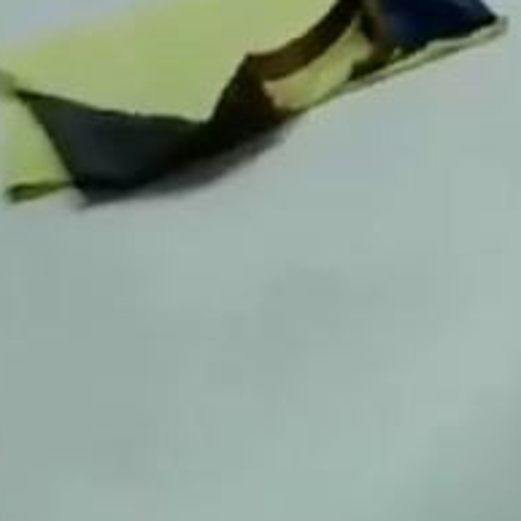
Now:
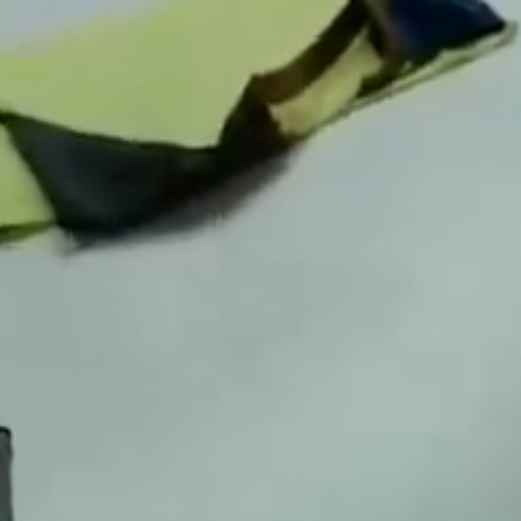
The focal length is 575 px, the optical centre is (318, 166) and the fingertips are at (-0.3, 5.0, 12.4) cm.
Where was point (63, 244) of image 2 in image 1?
[77, 200]
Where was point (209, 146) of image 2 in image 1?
[208, 118]
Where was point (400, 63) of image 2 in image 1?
[390, 50]
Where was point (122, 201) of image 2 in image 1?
[132, 163]
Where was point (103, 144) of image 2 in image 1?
[116, 118]
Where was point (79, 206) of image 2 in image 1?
[93, 168]
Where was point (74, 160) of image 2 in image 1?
[89, 131]
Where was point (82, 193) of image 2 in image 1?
[95, 157]
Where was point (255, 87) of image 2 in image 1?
[249, 65]
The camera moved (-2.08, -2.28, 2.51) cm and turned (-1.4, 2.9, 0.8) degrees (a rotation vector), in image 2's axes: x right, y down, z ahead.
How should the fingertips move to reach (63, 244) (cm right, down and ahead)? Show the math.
In image 1: (77, 200)
Lens distortion: large, but it mostly cancels out here
Corrected for the turn = (77, 200) rotated by (1.4, -2.9, -0.8) degrees = (43, 190)
Parallax in y = 190 - 244 = -54 px
Pixels from centre = 190 - 166 = 24 px
Depth = (focal length × move down - pixels from centre × move ahead) / parallax = (575 × (-2.28) - 24 × 2.51) / (-54) = (-1311 - 60.24) / (-54) = -1371.24 / (-54) = 25.4 cm
Right of the camera ≈ -12.2 cm
Down from the camera ≈ 3.7 cm
From the fingertips = (right, down, depth) - fingertips = (-12.2, 3.7, 25.4) - (-0.3, 5.0, 12.4) = (-11.9, -1.3, 13.0) cm
Between the fingers? no
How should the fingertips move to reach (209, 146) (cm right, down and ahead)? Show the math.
In image 1: (208, 118)
Lens distortion: small
Corrected for the turn = (208, 118) rotated by (1.4, -2.9, -0.8) degrees = (176, 105)
Parallax in y = 105 - 146 = -41 px
Pixels from centre = 105 - 166 = -61 px
Depth = (focal length × move down - pixels from centre × move ahead) / parallax = (575 × (-2.28) - (-61) × 2.51) / (-41) = (-1311 - (-153.11)) / (-41) = -1157.89 / (-41) = 28.2 cm
Right of the camera = (x - centre x) × depth / focal length = (209 - 318) × 28.2 / 575 = -5.3 cm
Down from the camera = (y - centre y) × depth / focal length = (146 - 166) × 28.2 / 575 = -1.0 cm
From the fingertips = (right, down, depth) - fingertips = (-5.3, -1.0, 28.2) - (-0.3, 5.0, 12.4) = (-5.0, -6.0, 15.8) cm
Between the fingers? no
